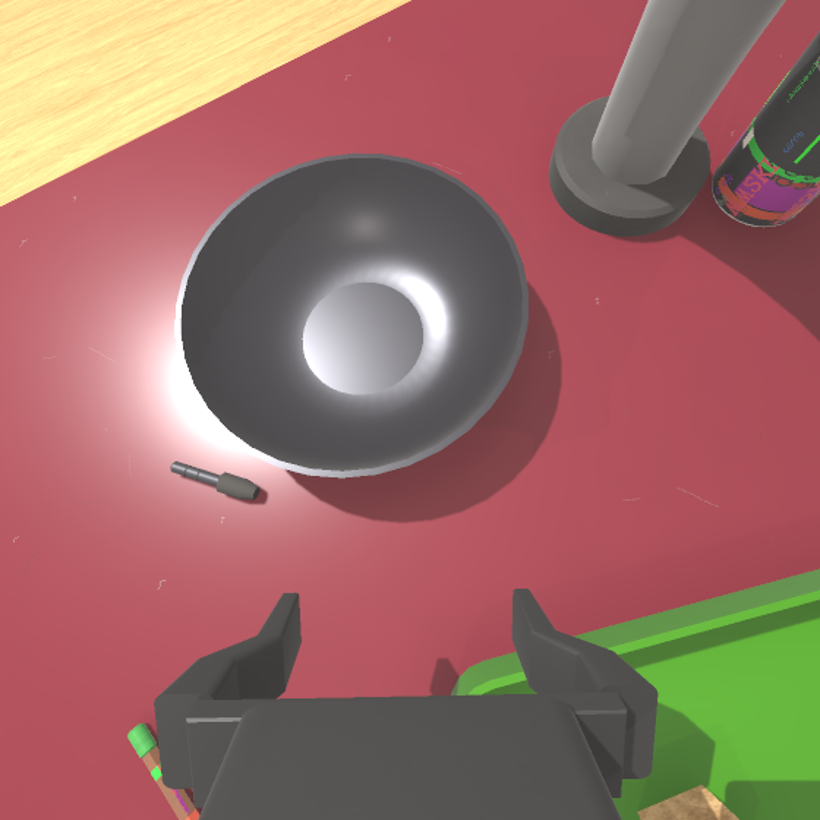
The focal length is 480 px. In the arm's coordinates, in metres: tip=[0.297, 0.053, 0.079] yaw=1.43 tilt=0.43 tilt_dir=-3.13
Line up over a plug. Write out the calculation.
Plug: at (221, 482)
Spot straight below the gripper: (418, 588)
Error right in the image ≈ -0.103 m
Error up in the image ≈ 0.055 m
Image right, in the arm's axes = (cos(yaw), sin(yaw)) = (cos(1.43), sin(1.43)) = (0.140, 0.990)
Image up, in the arm's axes = (-sin(yaw), cos(yaw)) = (-0.990, 0.140)
Move = error right × image right + error up × image up = -0.103 × (0.140, 0.990) + 0.055 × (-0.990, 0.140) = (-0.069, -0.094) m
Target = tip + move = (0.297, 0.053) + (-0.069, -0.094) = (0.228, -0.041) m
Length of the move = √((-0.069)² + (-0.094)²) = 0.117 m
Already lined up (within 0.02 m)? 0.117 ≥ 0.02, so no
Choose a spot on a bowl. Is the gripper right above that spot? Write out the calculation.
Bowl: at (352, 315)
Spot straight below the gripper: (418, 588)
Error right in the image ≈ -0.036 m
Error up in the image ≈ 0.152 m
Image right, in the arm's axes = (cos(yaw), sin(yaw)) = (cos(1.43), sin(1.43)) = (0.140, 0.990)
Image up, in the arm's axes = (-sin(yaw), cos(yaw)) = (-0.990, 0.140)
Move = error right × image right + error up × image up = -0.036 × (0.140, 0.990) + 0.152 × (-0.990, 0.140) = (-0.156, -0.014) m
Target = tip + move = (0.297, 0.053) + (-0.156, -0.014) = (0.141, 0.039) m
Length of the move = √((-0.156)² + (-0.014)²) = 0.157 m
Lined up (within 0.02 m)? 0.157 ≥ 0.02, so no
